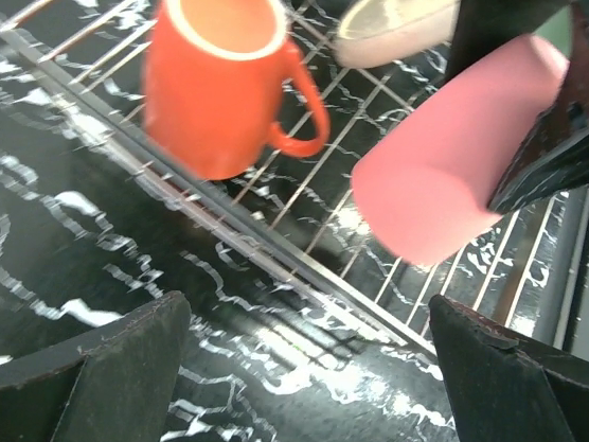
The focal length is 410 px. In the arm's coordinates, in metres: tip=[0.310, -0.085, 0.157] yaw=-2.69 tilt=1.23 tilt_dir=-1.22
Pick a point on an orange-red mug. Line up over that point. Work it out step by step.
Orange-red mug: pixel (222, 54)
Where the gripper would land: (248, 350)
Error right in the image ≈ -0.041 m
Error up in the image ≈ 0.117 m
Image right, in the arm's axes = (cos(yaw), sin(yaw)) = (cos(-2.69), sin(-2.69)) = (-0.900, -0.436)
Image up, in the arm's axes = (-sin(yaw), cos(yaw)) = (0.436, -0.900)
Move = error right × image right + error up × image up = -0.041 × (-0.900, -0.436) + 0.117 × (0.436, -0.900) = (0.088, -0.087) m
Goal = tip + move = (0.310, -0.085) + (0.088, -0.087) = (0.398, -0.172) m
Distance to move = √(0.088² + (-0.087)²) = 0.124 m
Lined up before the move (within 0.02 m)? 0.124 ≥ 0.02, so no
